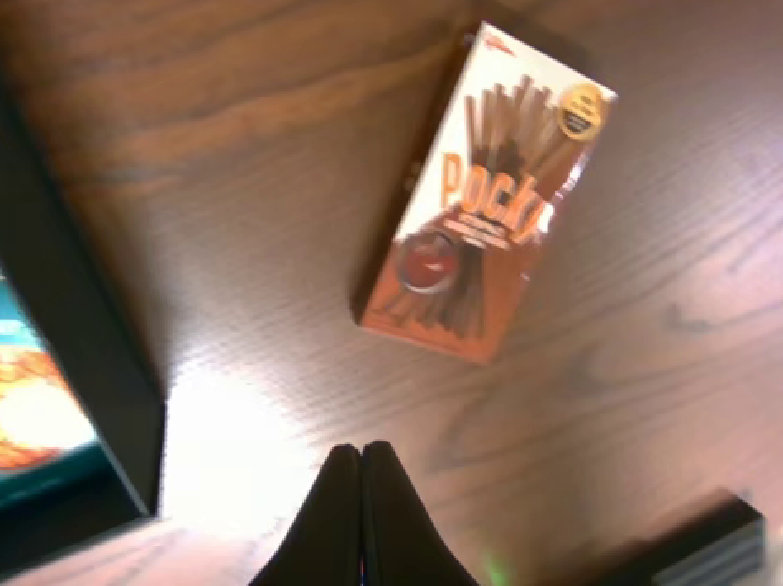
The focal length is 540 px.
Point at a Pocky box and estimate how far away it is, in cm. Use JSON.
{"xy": [526, 116], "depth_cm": 24.3}
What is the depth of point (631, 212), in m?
0.305
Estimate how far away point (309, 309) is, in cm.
27.4
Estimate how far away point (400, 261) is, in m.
0.252
